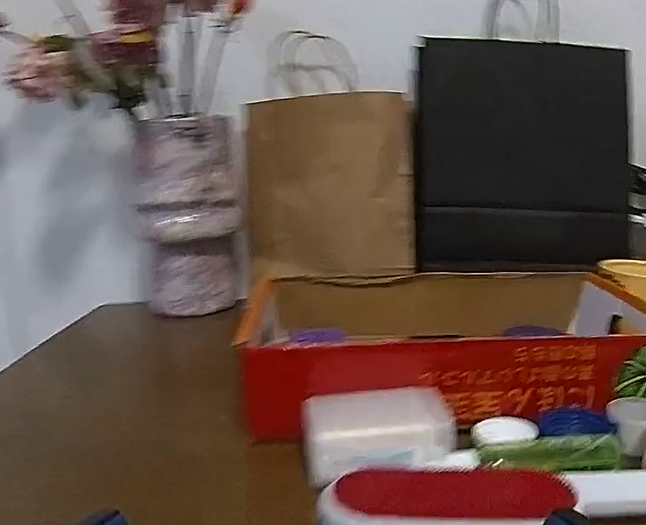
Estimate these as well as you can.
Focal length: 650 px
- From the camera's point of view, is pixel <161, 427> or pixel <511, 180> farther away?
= pixel <511, 180>
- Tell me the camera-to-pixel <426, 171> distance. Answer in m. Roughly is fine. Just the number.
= 0.72
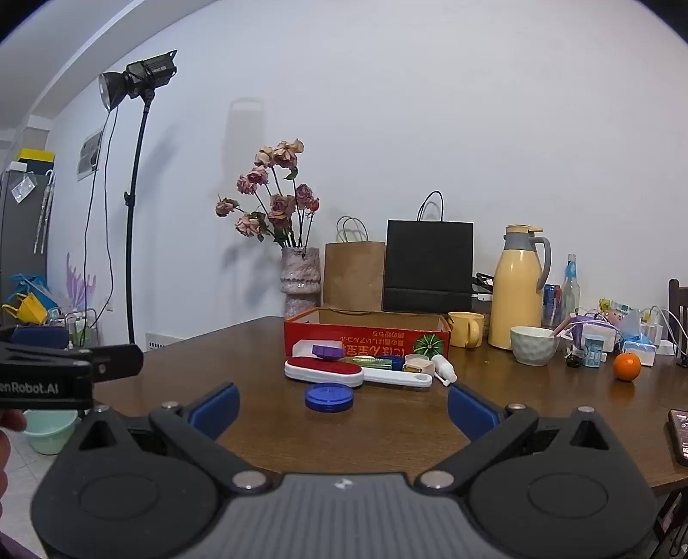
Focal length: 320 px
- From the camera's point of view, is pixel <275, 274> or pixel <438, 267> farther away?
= pixel <275, 274>
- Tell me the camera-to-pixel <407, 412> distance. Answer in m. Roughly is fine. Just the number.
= 0.40
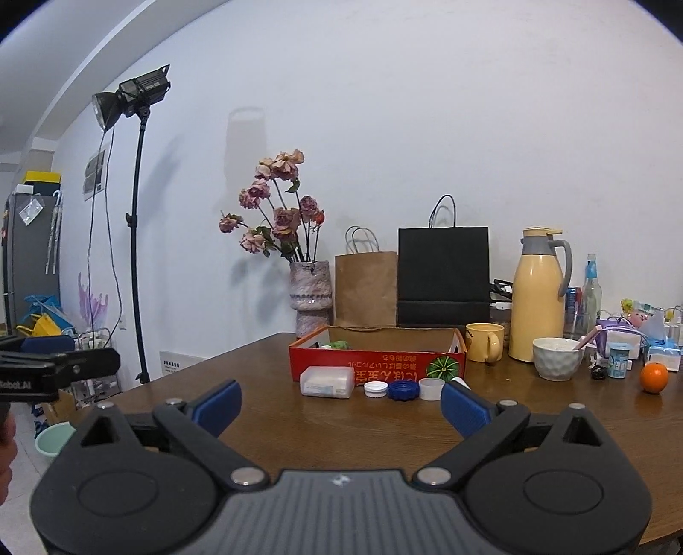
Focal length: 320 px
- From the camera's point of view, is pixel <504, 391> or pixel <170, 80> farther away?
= pixel <170, 80>
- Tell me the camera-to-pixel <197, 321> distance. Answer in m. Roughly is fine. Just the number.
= 1.29
